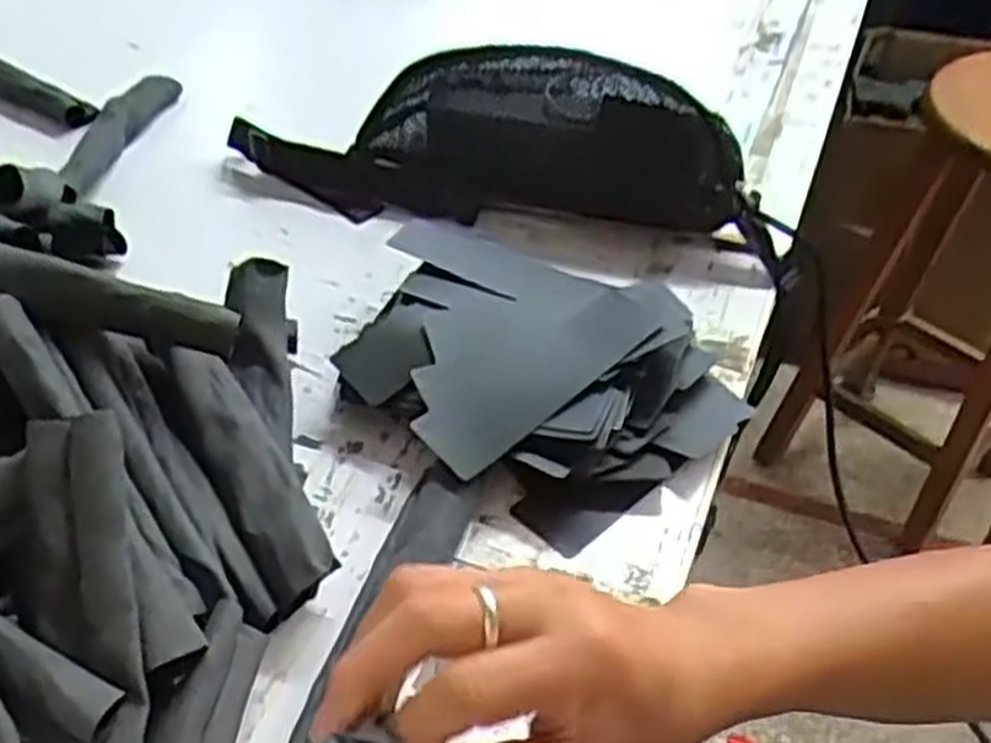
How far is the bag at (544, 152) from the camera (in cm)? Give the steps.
Opposite edges: (231, 124), (764, 215)
Real size ≈ 38.1 cm
Size in pixels = √((764 − 231)² + (215 − 124)²) = 541 px
Focal length ≈ 980 px
Depth = focal length × real size / size in pixels = 980 × 38.1 / 541 = 69.0 cm
